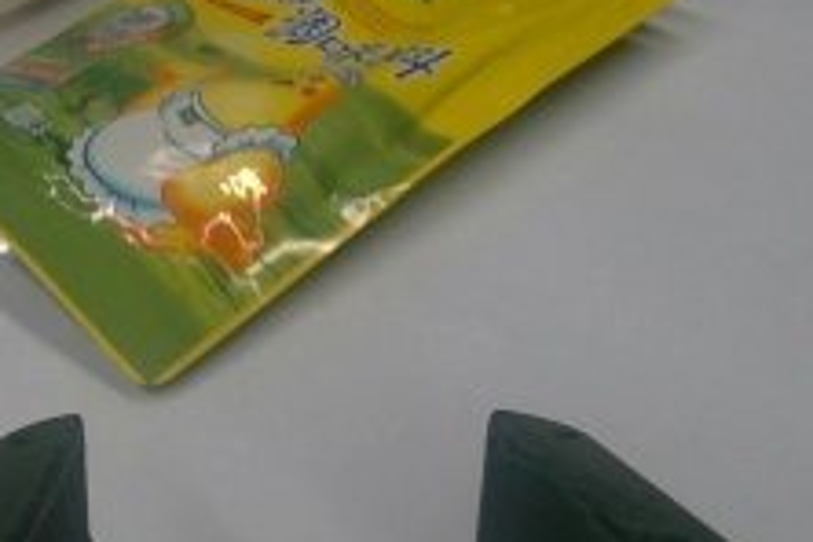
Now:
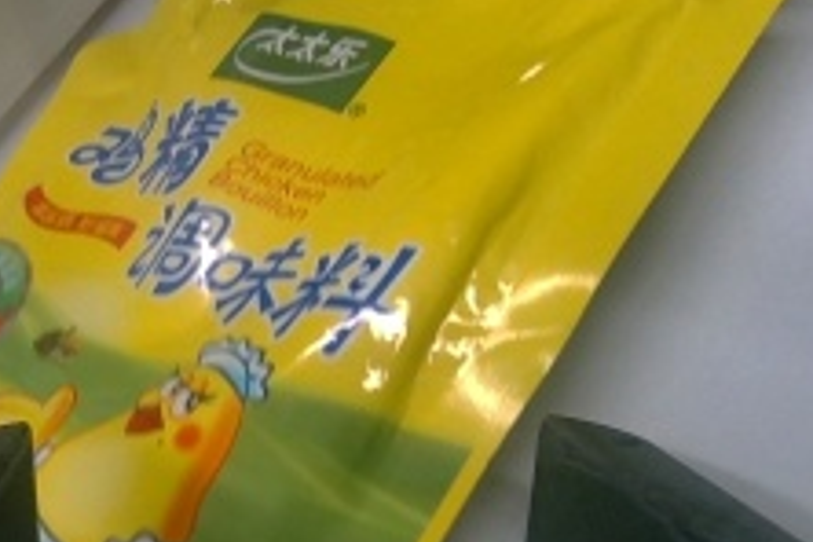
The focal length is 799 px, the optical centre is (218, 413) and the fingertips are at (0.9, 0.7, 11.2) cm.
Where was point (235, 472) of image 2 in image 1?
[333, 112]
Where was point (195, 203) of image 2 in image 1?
[321, 9]
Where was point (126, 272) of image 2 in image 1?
[263, 34]
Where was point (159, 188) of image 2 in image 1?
[294, 1]
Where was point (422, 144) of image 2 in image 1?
[461, 22]
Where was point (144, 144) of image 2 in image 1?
out of view
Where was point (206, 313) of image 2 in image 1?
[319, 57]
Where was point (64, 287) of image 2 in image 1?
[217, 31]
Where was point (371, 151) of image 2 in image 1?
[432, 19]
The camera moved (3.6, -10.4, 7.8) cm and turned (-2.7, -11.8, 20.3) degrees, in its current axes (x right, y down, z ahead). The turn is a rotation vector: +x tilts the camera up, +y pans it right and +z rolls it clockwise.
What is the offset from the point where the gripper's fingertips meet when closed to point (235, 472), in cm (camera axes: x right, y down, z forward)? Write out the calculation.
Same point in image 1: (333, 112)
Lens distortion: small
Corrected for the turn = (333, 112) rotated by (2.7, 11.8, -20.3) degrees = (381, 4)
Shift in y = 4 - 472 = -468 px
Pixels from centre = 4 - 413 = -409 px
Depth = (focal length * move down - pixels from centre * move ahead) / shift = (799 * (-10.4) - (-409) * 7.8) / (-468) = (-8309.6 - (-3190.2)) / (-468) = -5119.4 / (-468) = 10.9 cm
Right of the camera = (x - centre x) * depth / focal length = (235 - 218) * 10.9 / 799 = 0.2 cm
Down from the camera = (y - centre y) * depth / focal length = (472 - 413) * 10.9 / 799 = 0.8 cm
From the fingertips = (right, down, depth) - fingertips = (0.2, 0.8, 10.9) - (0.9, 0.7, 11.2) = (-0.7, 0.1, -0.3) cm
Would the fingertips close on that exact spot? yes
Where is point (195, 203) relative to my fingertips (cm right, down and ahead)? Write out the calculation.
Same point in image 1: (321, 9)
Lens distortion: small
Corrected for the turn = (321, 9) rotated by (2.7, 11.8, -20.3) degrees = (331, -93)
Shift in y = -93 - 203 = -296 px
Pixels from centre = -93 - 413 = -506 px
Depth = (focal length * move down - pixels from centre * move ahead) / shift = (799 * (-10.4) - (-506) * 7.8) / (-296) = (-8309.6 - (-3946.8)) / (-296) = -4362.8 / (-296) = 14.7 cm
Right of the camera = (x - centre x) * depth / focal length = (195 - 218) * 14.7 / 799 = -0.4 cm
Down from the camera = (y - centre y) * depth / focal length = (203 - 413) * 14.7 / 799 = -3.9 cm
From the fingertips = (right, down, depth) - fingertips = (-0.4, -3.9, 14.7) - (0.9, 0.7, 11.2) = (-1.3, -4.6, 3.5) cm
Would the fingertips close on that exact spot? no
